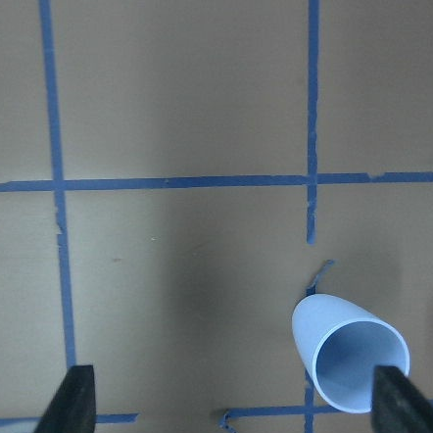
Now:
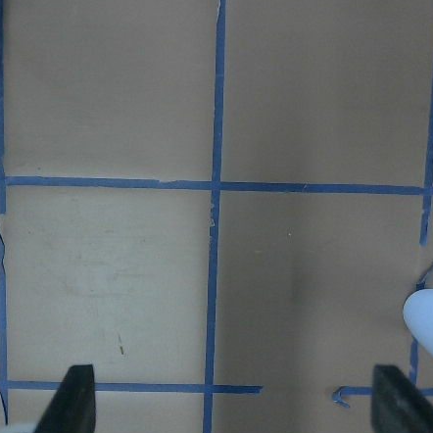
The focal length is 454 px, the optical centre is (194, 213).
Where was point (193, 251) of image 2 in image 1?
[39, 264]
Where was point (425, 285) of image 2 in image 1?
[316, 289]
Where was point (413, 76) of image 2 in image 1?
[287, 43]
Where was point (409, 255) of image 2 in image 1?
[295, 255]
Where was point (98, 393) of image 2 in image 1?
out of view
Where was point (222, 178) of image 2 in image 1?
[66, 176]
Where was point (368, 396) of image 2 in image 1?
[261, 416]
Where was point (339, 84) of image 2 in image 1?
[198, 57]
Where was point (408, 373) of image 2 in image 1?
[302, 389]
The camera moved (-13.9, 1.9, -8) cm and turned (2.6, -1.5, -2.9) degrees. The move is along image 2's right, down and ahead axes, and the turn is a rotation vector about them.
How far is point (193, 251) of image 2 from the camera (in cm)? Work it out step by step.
Match in image 1: (39, 264)
Lens distortion: small
With the camera's turn undone = (39, 264) rotated by (-2.6, 1.5, 2.9) degrees = (48, 277)
Shift in x = 48 − 193 = -145 px
Pixels from centre = 48 − 194 = -146 px
Depth = (focal length × move right − pixels from centre × move ahead) ÷ shift = (454 × (-13.9) − (-146) × (-8)) ÷ (-145) = (-6310.6 − 1168) ÷ (-145) = -7478.6 ÷ (-145) = 51.6 cm
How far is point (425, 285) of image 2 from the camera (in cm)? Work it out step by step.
Match in image 1: (316, 289)
Lens distortion: small
With the camera's turn undone = (316, 289) rotated by (-2.6, 1.5, 2.9) degrees = (325, 317)
Shift in x = 325 − 425 = -100 px
Pixels from centre = 325 − 194 = 131 px
Depth = (focal length × move right − pixels from centre × move ahead) ÷ shift = (454 × (-13.9) − 131 × (-8)) ÷ (-100) = (-6310.6 − (-1048)) ÷ (-100) = -5262.6 ÷ (-100) = 52.6 cm
